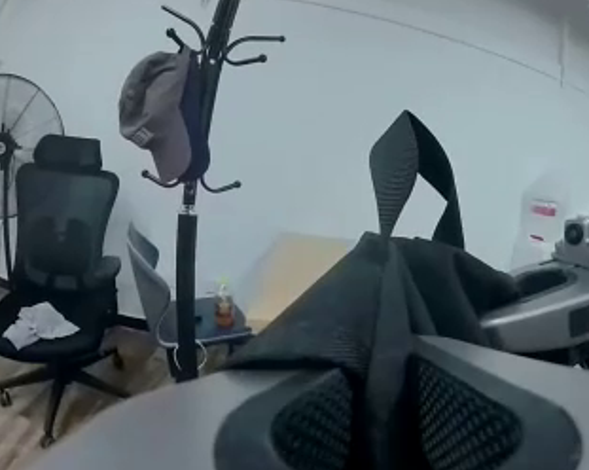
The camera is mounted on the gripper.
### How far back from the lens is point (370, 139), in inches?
About 61.5 in from the camera.

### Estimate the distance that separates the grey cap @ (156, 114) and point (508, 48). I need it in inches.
About 85.7 in, straight-line.

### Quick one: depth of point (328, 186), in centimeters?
Around 163.8 cm.

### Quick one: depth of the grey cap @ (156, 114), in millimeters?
Roughly 548 mm from the viewpoint.

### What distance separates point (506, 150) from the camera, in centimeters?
It's about 150.7 cm away.

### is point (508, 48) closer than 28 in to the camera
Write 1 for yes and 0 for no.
0

